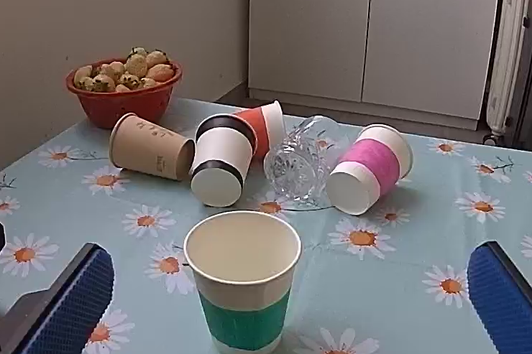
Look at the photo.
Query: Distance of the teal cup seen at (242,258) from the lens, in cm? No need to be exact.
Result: 30 centimeters
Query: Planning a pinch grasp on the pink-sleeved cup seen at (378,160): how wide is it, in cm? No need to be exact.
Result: 6 centimeters
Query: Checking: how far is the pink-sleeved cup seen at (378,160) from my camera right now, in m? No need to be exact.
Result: 0.46 meters
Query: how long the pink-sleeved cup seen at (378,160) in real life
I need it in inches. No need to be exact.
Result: 4 inches
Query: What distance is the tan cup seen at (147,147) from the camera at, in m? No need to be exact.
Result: 0.49 meters
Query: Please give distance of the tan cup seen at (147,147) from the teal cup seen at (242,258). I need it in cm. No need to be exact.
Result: 25 centimeters
